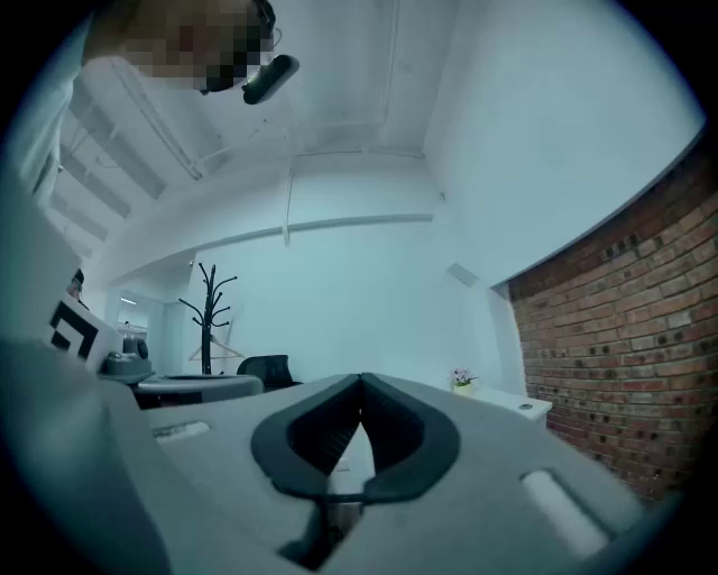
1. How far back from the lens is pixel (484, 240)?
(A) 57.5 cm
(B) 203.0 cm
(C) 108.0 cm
(C) 108.0 cm
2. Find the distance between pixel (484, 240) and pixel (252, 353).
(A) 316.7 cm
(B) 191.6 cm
(B) 191.6 cm
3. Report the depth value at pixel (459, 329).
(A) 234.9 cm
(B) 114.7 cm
(B) 114.7 cm
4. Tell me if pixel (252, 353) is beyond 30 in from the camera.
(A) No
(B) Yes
(B) Yes
